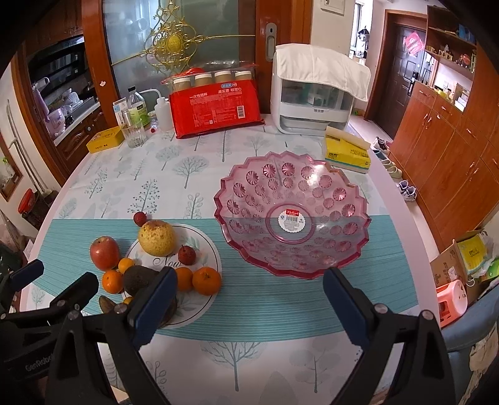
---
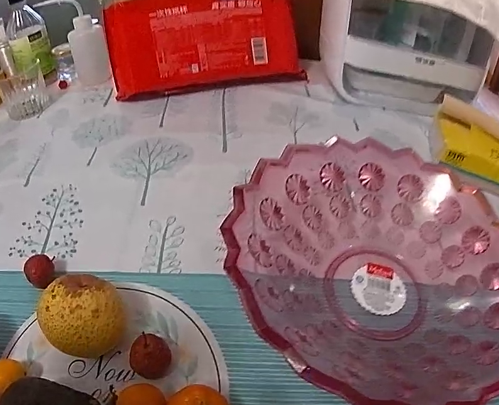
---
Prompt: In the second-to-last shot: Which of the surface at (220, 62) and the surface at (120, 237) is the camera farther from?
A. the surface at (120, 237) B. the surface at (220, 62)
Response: B. the surface at (220, 62)

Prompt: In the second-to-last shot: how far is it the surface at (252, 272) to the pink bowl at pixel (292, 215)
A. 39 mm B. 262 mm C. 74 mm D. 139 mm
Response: D. 139 mm

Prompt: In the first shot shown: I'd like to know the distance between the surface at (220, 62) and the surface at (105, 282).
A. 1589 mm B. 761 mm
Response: B. 761 mm

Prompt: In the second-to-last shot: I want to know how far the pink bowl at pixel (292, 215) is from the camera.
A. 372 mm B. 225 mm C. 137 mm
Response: A. 372 mm

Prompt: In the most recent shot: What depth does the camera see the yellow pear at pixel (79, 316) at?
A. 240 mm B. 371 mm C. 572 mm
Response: A. 240 mm

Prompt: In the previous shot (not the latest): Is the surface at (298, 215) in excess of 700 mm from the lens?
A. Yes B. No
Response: B. No

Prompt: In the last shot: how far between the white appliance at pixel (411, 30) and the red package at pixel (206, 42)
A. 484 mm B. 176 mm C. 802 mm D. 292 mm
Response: D. 292 mm

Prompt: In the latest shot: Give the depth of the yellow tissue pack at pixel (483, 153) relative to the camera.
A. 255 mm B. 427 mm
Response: B. 427 mm

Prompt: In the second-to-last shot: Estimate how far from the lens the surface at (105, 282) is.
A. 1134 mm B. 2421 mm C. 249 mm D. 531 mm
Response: C. 249 mm

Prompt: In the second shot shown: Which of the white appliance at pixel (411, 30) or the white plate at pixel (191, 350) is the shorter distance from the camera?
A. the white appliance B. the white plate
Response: B. the white plate

